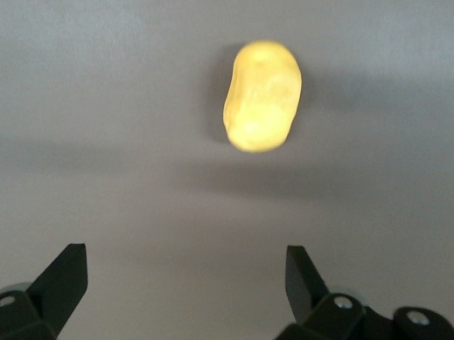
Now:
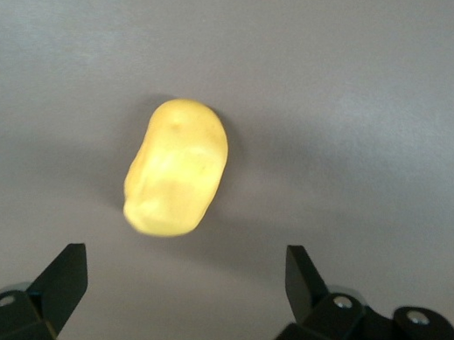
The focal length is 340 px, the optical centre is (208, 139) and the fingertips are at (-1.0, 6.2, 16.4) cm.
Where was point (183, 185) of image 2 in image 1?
[273, 107]
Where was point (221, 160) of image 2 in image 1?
[298, 82]
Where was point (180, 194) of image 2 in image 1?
[272, 114]
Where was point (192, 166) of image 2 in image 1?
[277, 91]
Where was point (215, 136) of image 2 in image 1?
[291, 65]
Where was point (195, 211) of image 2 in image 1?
[284, 126]
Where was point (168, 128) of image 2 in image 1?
[254, 65]
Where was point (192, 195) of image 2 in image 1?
[280, 113]
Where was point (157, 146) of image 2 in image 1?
[248, 80]
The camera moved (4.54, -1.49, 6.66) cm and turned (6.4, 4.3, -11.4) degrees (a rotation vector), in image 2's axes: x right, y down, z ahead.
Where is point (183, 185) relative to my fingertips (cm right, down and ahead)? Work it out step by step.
Same point in image 1: (273, 107)
Lens distortion: small
Corrected for the turn = (273, 107) rotated by (-6.4, -4.3, 11.4) degrees = (248, 156)
Disparity in x = 248 - 183 = 65 px
Pixels from centre = 248 - 208 = 40 px
Depth = (focal length · move right - pixels from centre · move ahead) / disparity = (340 · 4.54 - 40 · 6.66) / 65 = (1543.6 - 266.4) / 65 = 1277.2 / 65 = 19.6 cm
Right of the camera = (x - centre x) · depth / focal length = (183 - 208) · 19.6 / 340 = -1.4 cm
Down from the camera = (y - centre y) · depth / focal length = (185 - 139) · 19.6 / 340 = 2.7 cm
From the fingertips = (right, down, depth) - fingertips = (-1.4, 2.7, 19.6) - (-1.0, 6.2, 16.4) = (-0.4, -3.5, 3.2) cm
Is that point where the fingertips would close? no
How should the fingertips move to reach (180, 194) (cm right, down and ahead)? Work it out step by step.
Same point in image 1: (272, 114)
Lens distortion: small
Corrected for the turn = (272, 114) rotated by (-6.4, -4.3, 11.4) degrees = (246, 162)
Disparity in x = 246 - 180 = 66 px
Pixels from centre = 246 - 208 = 38 px
Depth = (focal length · move right - pixels from centre · move ahead) / disparity = (340 · 4.54 - 38 · 6.66) / 66 = (1543.6 - 253.08) / 66 = 1290.52 / 66 = 19.6 cm
Right of the camera = (x - centre x) · depth / focal length = (180 - 208) · 19.6 / 340 = -1.6 cm
Down from the camera = (y - centre y) · depth / focal length = (194 - 139) · 19.6 / 340 = 3.2 cm
From the fingertips = (right, down, depth) - fingertips = (-1.6, 3.2, 19.6) - (-1.0, 6.2, 16.4) = (-0.6, -3.0, 3.2) cm
Is that point where the fingertips would close? no
